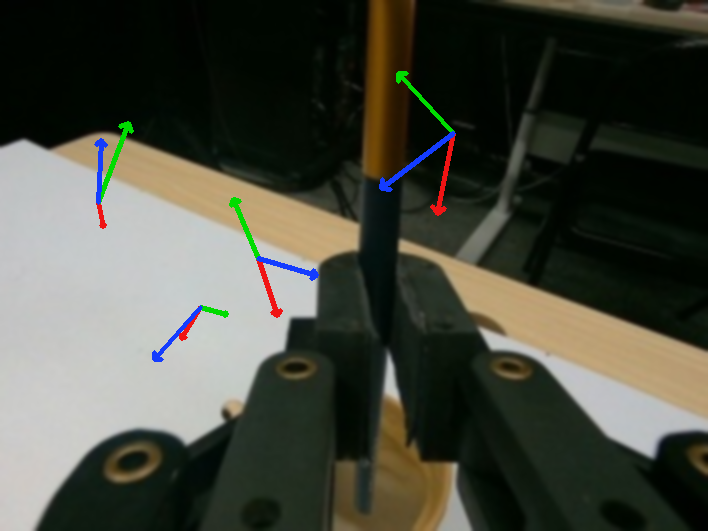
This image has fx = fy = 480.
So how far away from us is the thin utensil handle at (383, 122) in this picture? 84 mm
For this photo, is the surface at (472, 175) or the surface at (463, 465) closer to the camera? the surface at (463, 465)
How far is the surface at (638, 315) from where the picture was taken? 1416 mm
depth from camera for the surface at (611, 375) 355 mm
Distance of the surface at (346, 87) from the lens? 1886 mm
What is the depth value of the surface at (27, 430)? 264 mm
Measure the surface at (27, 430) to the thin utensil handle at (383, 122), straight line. 287 mm
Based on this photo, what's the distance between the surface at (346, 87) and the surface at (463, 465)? 1951 mm
